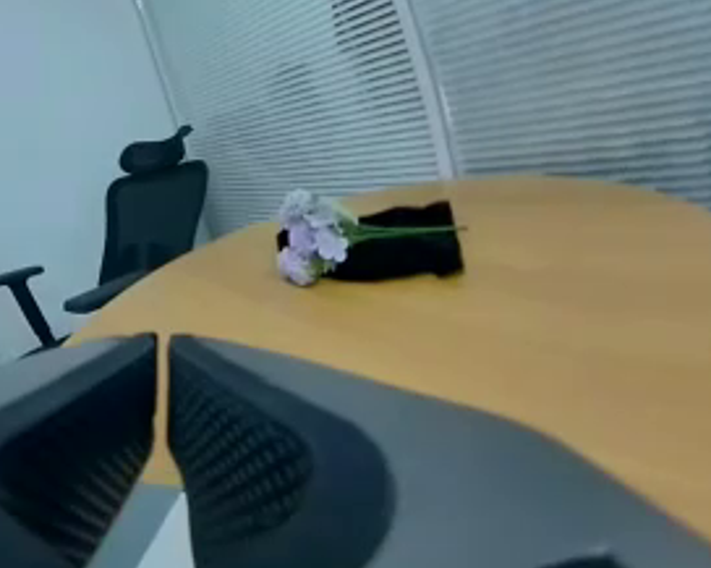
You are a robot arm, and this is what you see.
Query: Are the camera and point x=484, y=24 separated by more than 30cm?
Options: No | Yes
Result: Yes
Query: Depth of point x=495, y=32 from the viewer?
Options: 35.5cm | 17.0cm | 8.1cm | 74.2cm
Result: 74.2cm
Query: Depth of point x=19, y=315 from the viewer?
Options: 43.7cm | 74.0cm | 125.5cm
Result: 125.5cm
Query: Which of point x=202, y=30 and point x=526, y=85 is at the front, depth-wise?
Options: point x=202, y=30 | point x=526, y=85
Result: point x=526, y=85
